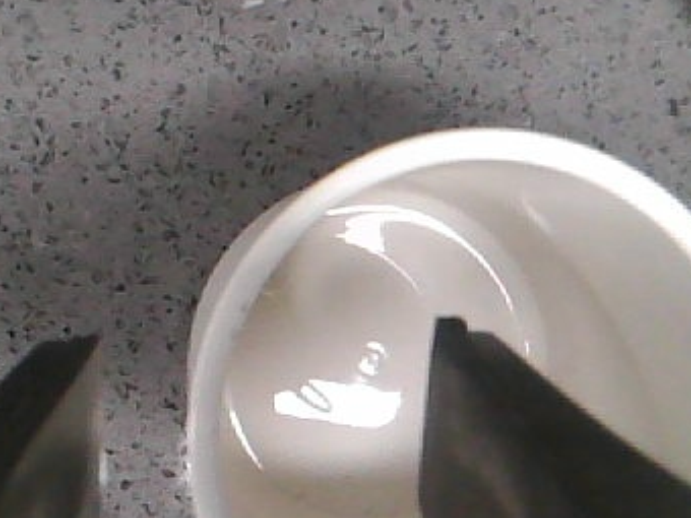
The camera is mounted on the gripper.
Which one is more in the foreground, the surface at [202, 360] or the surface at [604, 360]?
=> the surface at [202, 360]
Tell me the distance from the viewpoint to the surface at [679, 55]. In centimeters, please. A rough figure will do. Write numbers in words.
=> twenty-six centimetres
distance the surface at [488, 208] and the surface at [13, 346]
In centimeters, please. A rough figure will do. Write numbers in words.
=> eleven centimetres
